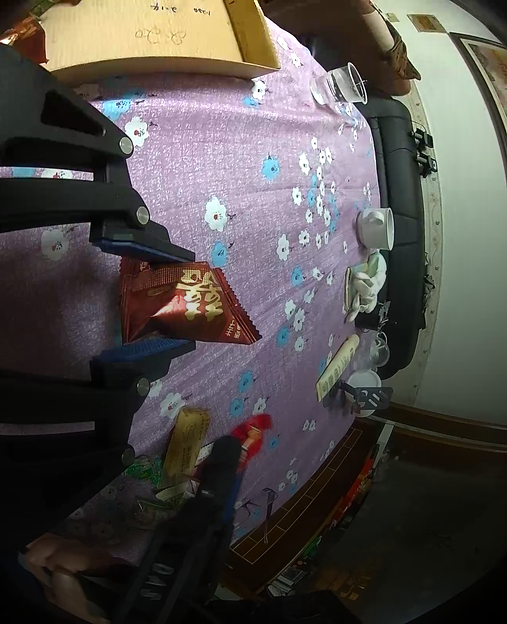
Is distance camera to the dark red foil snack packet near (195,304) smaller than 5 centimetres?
nope
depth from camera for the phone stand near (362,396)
The camera is 40.4 centimetres from the phone stand near (362,396).
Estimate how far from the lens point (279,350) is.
The depth is 27.4 centimetres.
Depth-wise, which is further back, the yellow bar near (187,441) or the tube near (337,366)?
The tube lies farther out.
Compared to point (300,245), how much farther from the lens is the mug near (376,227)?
The mug near (376,227) is farther by 11.6 centimetres.
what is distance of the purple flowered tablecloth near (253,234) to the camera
21.5 centimetres from the camera.
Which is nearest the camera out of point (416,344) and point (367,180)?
It's point (367,180).
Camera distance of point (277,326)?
About 25.8 centimetres from the camera.
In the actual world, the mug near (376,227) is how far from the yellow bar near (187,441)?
~44.0 centimetres
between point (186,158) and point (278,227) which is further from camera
Farther: point (278,227)
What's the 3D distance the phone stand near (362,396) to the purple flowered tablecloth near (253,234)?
37.5 centimetres
